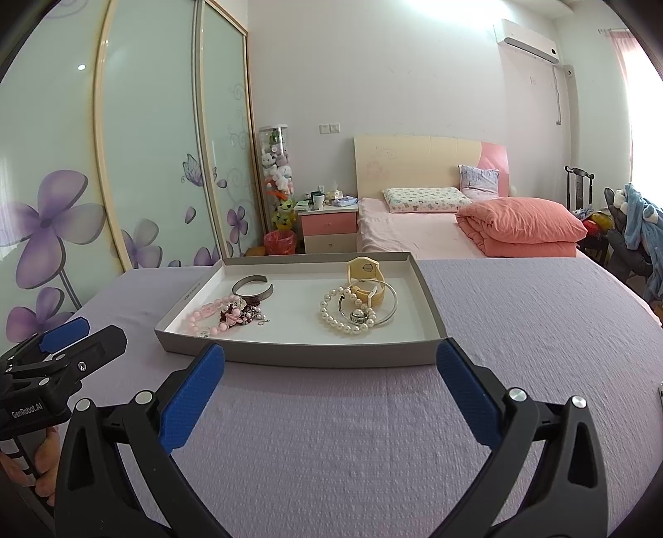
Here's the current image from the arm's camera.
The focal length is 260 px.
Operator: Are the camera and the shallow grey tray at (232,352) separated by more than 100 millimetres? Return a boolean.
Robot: True
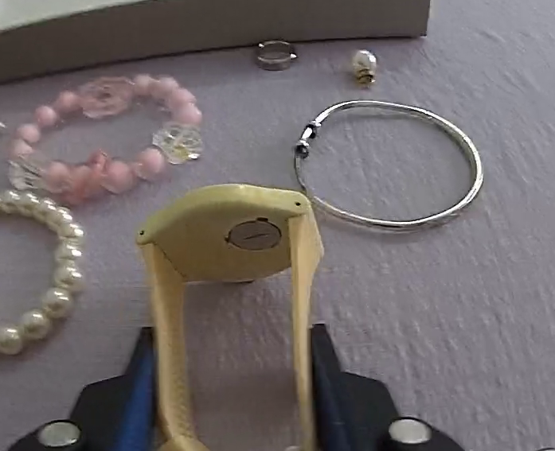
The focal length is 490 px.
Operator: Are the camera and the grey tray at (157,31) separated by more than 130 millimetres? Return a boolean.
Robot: True
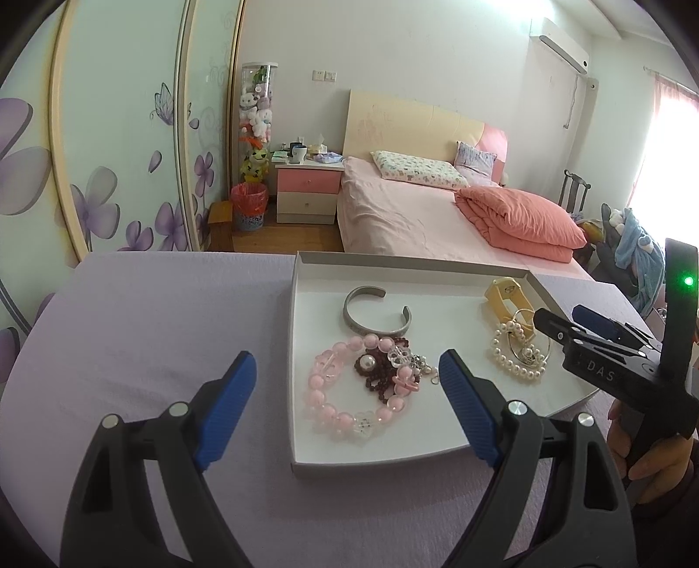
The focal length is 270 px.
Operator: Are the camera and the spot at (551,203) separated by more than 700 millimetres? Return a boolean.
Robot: True
